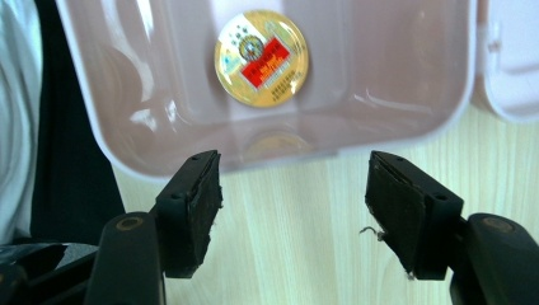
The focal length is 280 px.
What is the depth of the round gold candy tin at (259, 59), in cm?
20.5
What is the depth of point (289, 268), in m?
0.277
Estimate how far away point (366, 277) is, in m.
0.288
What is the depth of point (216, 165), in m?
0.097
